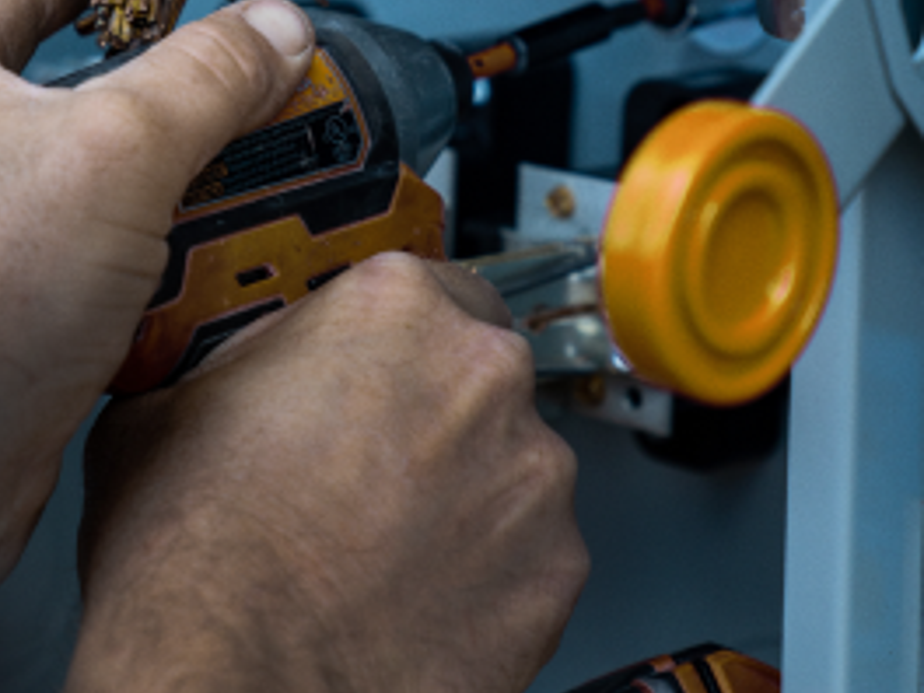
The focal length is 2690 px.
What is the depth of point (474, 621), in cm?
79.6
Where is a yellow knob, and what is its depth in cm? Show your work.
Pixel: (719, 250)
Edge pixels: (694, 397), (747, 106)
Size in the image = sqrt((747 - 694)^2 + (397 - 106)^2) = 296 px
True size ≈ 7.5 cm
Distance = focal length * true size / size in the image = 2690 * 7.5 / 296 = 68.2 cm
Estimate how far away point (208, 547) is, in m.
0.751
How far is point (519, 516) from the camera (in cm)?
81.7
